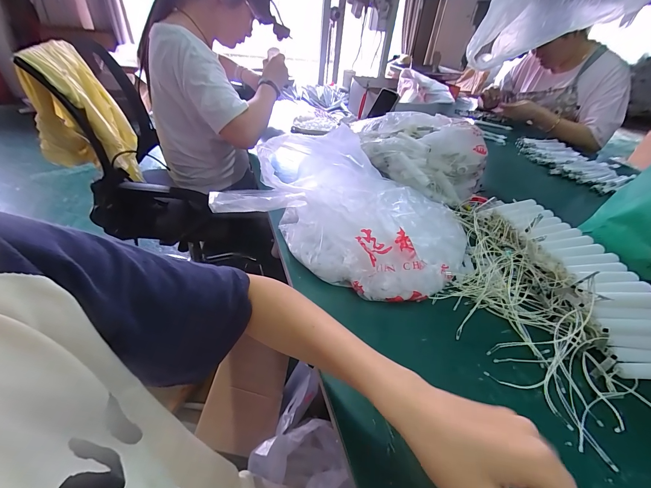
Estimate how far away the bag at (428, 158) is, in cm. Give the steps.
Endpoints: (354, 123), (479, 184)
Actual size ~ 31.6 cm
Size in pixels = sqrt((479 - 354)**2 + (184 - 123)**2) = 139 px
Focal length ~ 300 px
Depth = focal length * actual size / size in pixels = 300 * 31.6 / 139 = 68.2 cm
